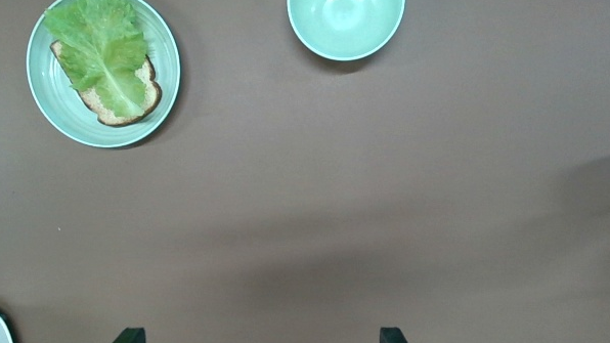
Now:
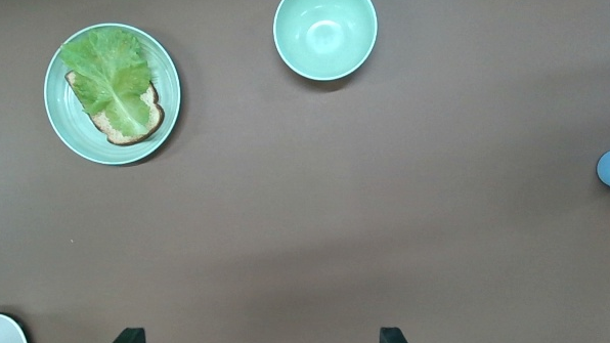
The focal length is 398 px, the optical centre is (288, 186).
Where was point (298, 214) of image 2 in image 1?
[307, 207]
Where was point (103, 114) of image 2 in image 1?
[94, 90]
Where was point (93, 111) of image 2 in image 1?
[82, 87]
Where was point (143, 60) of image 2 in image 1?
[139, 31]
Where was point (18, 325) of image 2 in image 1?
[1, 317]
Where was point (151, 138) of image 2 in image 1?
[147, 119]
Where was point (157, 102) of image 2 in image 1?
[153, 80]
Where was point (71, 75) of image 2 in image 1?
[56, 45]
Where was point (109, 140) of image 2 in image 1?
[99, 120]
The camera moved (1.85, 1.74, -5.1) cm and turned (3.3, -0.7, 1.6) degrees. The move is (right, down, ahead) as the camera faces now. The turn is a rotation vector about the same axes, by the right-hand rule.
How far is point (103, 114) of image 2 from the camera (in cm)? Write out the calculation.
Match in image 1: (94, 90)
Lens distortion: small
Corrected for the turn = (94, 90) rotated by (-3.3, 0.7, -1.6) degrees = (100, 120)
Disparity in y = 120 - 114 = 6 px, too small to triangulate
Depth by eye ~ 56.3 cm
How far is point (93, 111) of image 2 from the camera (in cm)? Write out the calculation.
Match in image 1: (82, 87)
Lens distortion: small
Corrected for the turn = (82, 87) rotated by (-3.3, 0.7, -1.6) degrees = (88, 117)
Disparity in y = 117 - 111 = 6 px, too small to triangulate
Depth by eye ~ 56.1 cm
